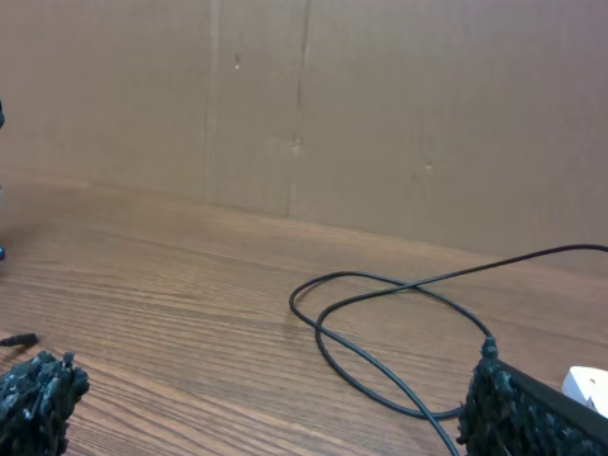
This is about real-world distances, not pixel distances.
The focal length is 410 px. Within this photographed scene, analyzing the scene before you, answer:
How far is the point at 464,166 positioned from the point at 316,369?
1.196 ft

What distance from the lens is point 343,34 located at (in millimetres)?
554

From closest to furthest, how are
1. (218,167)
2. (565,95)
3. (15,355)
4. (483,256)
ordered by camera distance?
(15,355)
(565,95)
(483,256)
(218,167)

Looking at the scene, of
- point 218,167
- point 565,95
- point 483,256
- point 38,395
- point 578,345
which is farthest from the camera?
point 218,167

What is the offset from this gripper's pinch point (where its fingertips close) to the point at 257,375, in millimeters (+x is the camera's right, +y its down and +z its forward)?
(-33, 91, 254)

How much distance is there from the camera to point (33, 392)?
0.08 metres

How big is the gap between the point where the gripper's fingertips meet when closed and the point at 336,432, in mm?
243

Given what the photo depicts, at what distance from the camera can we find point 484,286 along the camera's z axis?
525 millimetres

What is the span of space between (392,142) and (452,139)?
79 mm

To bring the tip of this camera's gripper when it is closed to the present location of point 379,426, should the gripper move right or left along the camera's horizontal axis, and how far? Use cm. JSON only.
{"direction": "right", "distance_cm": 6.4}

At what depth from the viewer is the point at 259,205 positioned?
2.208 ft

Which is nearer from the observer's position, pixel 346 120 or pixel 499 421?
pixel 499 421

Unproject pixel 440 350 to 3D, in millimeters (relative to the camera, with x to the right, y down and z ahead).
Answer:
(130, 118, 406)

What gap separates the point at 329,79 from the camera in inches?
22.74

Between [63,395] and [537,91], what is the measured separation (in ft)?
1.95

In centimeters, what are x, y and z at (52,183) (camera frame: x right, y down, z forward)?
(-45.7, -8.2, 71.1)

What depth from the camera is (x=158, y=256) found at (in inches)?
20.17

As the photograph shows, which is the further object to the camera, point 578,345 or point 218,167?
point 218,167

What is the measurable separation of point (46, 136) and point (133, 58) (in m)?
0.25

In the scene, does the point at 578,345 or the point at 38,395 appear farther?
the point at 578,345

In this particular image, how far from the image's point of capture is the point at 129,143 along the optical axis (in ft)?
2.26

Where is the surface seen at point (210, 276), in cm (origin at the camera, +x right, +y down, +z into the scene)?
(-11.1, 5.8, 48.1)

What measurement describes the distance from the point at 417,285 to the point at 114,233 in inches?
16.03

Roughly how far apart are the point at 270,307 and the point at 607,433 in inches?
15.22

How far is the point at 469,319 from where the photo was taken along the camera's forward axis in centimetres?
45.5

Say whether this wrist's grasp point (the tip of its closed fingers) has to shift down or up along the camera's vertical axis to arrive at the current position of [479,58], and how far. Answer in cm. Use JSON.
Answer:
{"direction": "up", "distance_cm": 24.6}

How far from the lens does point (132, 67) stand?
2.096ft
